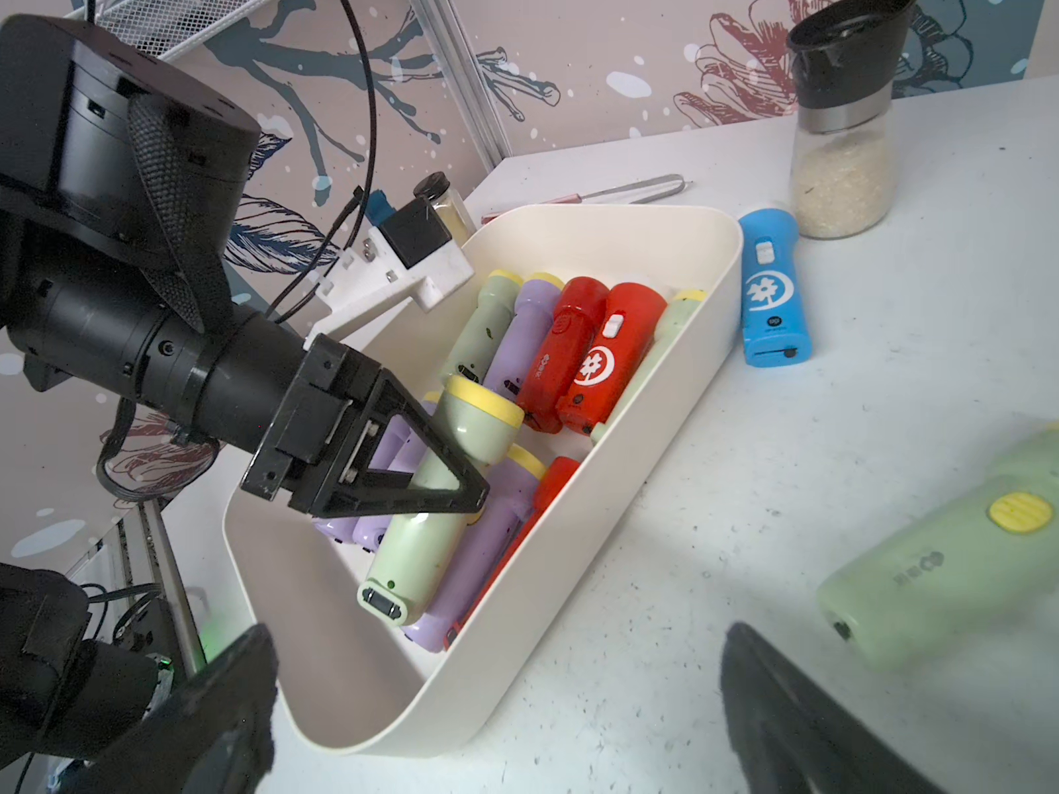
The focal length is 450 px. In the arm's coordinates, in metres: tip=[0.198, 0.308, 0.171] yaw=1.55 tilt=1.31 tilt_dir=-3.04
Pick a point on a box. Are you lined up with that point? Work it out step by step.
Box: at (376, 696)
Where the gripper would land, going straight down: (652, 782)
Error right in the image ≈ -0.141 m
Error up in the image ≈ 0.040 m
Image right, in the arm's axes = (cos(yaw), sin(yaw)) = (cos(1.55), sin(1.55)) = (0.021, 1.000)
Image up, in the arm's axes = (-sin(yaw), cos(yaw)) = (-1.000, 0.021)
Move = error right · image right + error up · image up = -0.141 · (0.021, 1.000) + 0.040 · (-1.000, 0.021) = (-0.043, -0.140) m
New position = tip + move = (0.198, 0.308) + (-0.043, -0.140) = (0.155, 0.168) m
Distance to move = √((-0.043)² + (-0.140)²) = 0.146 m
Lined up (within 0.02 m)? 0.146 ≥ 0.02, so no
